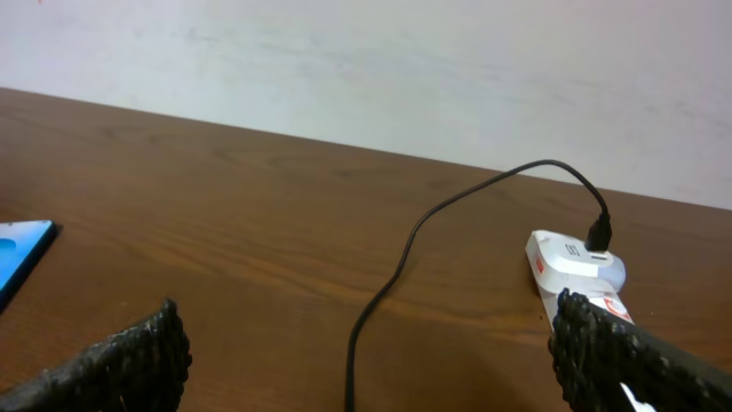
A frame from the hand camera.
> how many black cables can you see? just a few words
just one cable
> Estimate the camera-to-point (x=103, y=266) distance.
34.1 centimetres.
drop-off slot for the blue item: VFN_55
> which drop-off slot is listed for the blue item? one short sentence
the blue item's drop-off slot is VFN_55.
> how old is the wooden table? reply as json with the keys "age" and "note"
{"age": null, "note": "can't tell the table's age from a photo"}
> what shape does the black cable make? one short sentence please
it makes a long, loose curve that arches over at one end.
